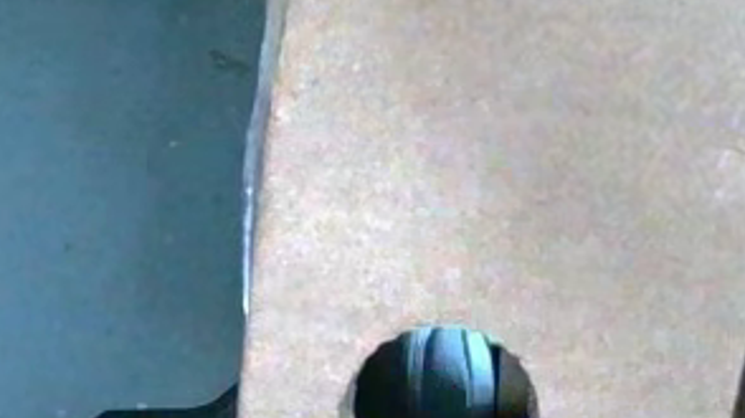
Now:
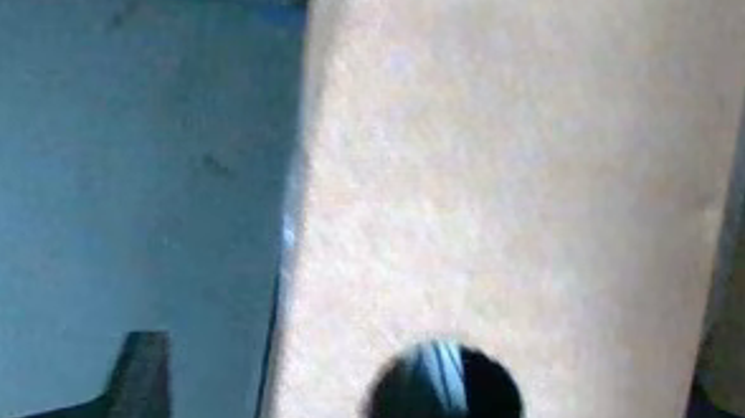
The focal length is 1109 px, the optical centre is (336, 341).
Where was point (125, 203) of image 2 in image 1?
[128, 103]
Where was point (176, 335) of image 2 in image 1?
[182, 246]
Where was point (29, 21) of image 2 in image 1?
out of view
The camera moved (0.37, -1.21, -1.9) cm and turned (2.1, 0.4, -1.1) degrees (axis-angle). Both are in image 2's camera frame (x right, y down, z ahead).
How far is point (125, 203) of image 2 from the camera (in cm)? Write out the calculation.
Match in image 1: (128, 103)
Lens distortion: small
Without the rotation = (128, 103) rotated by (-2.1, -0.4, 1.1) degrees = (126, 141)
Shift in y = 141 - 203 = -62 px
Pixels from centre = 141 - 341 = -200 px
Depth = (focal length * move down - pixels from centre * move ahead) / shift = (1109 * (-1.21) - (-200) * (-1.9)) / (-62) = (-1341.89 - 380) / (-62) = -1721.89 / (-62) = 27.8 cm
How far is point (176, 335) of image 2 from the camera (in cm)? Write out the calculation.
Match in image 1: (182, 246)
Lens distortion: small
Without the rotation = (182, 246) rotated by (-2.1, -0.4, 1.1) degrees = (176, 284)
Shift in y = 284 - 335 = -51 px
Pixels from centre = 284 - 341 = -57 px
Depth = (focal length * move down - pixels from centre * move ahead) / shift = (1109 * (-1.21) - (-57) * (-1.9)) / (-51) = (-1341.89 - 108.3) / (-51) = -1450.19 / (-51) = 28.4 cm
